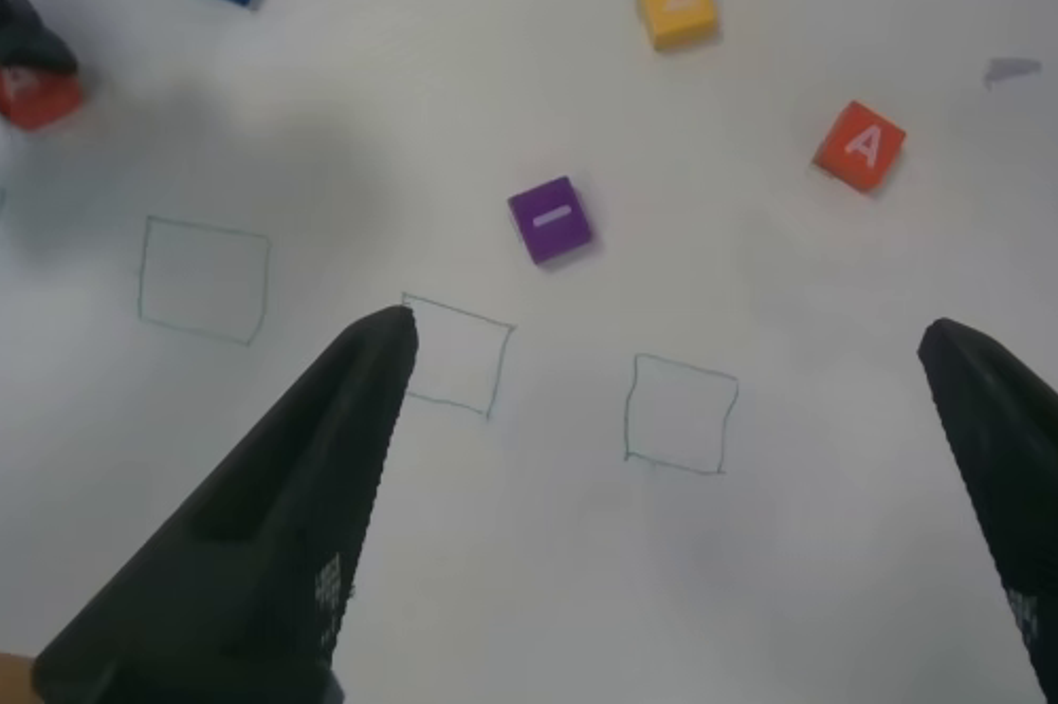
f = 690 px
To tow the block at [862, 144] toward the nearer side edge of the picture, do you pull it left?
A: no
B: yes
Answer:
A: no
Pushed sideways the short way to the frame's border, which border does the block at [862, 144] hit, left or right?
A: left
B: right
Answer:
B: right
